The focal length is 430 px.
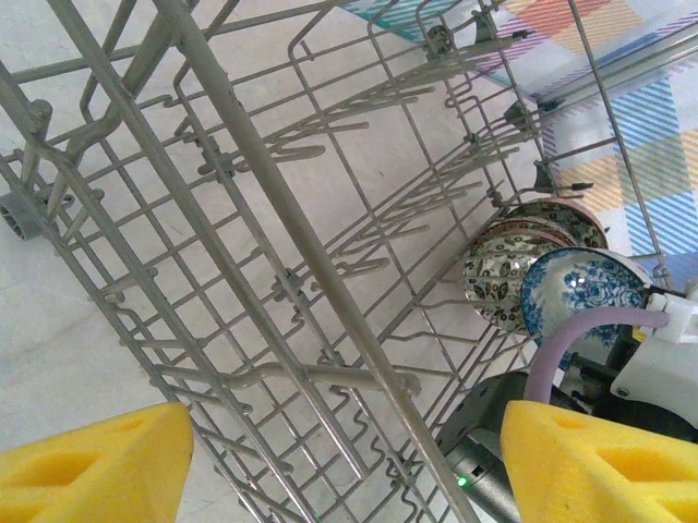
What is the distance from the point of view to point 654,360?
227 mm

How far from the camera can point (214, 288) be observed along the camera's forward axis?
12.54 inches

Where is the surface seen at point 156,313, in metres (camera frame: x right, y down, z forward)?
(-0.127, 0.034, 0.290)

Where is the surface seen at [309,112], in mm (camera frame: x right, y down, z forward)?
(-32, -141, 400)

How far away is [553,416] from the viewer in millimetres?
80

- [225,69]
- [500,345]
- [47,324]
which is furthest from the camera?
[500,345]

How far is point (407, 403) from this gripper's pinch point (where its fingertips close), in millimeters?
14

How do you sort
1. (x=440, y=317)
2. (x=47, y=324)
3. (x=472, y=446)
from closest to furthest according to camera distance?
1. (x=472, y=446)
2. (x=47, y=324)
3. (x=440, y=317)

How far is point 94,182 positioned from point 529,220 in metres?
0.386

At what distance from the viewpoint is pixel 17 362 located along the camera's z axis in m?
0.240

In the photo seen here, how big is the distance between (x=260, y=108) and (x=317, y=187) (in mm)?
85

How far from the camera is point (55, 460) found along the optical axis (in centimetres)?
7.0

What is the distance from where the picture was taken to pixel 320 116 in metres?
0.393

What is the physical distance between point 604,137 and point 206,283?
2.278 ft

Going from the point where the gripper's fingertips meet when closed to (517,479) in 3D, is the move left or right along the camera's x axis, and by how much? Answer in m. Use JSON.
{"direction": "right", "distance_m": 0.035}

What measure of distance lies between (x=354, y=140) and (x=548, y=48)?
38.0cm

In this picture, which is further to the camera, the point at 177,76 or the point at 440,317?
the point at 440,317

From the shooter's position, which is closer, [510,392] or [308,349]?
[510,392]

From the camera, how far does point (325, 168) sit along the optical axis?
0.404 m

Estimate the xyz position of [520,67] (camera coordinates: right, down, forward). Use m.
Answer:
(0.272, -0.300, 0.650)

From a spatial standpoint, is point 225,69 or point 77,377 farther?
point 225,69

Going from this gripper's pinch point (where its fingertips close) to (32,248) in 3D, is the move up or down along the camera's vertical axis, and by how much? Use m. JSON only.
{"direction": "up", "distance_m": 0.043}

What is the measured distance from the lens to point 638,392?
0.774 feet

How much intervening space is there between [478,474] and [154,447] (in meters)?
0.172

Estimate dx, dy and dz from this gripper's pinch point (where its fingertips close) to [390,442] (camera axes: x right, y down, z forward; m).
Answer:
(0.043, 0.127, 0.292)

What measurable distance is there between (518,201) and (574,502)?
52.6cm

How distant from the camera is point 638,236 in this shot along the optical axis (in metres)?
0.663
